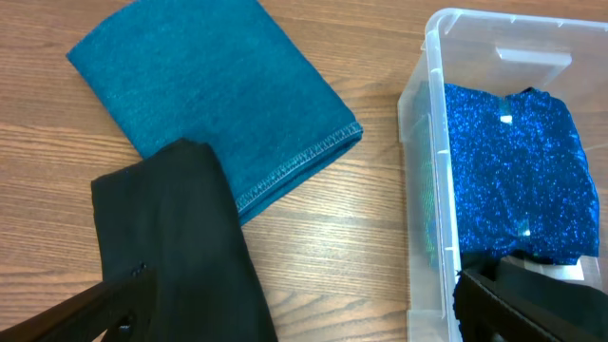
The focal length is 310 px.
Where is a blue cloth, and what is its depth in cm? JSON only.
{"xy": [199, 75], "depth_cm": 35.4}
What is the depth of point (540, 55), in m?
0.340
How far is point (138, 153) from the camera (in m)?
0.376
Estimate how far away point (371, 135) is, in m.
0.407
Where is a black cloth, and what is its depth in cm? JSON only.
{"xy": [163, 202], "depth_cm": 28.9}
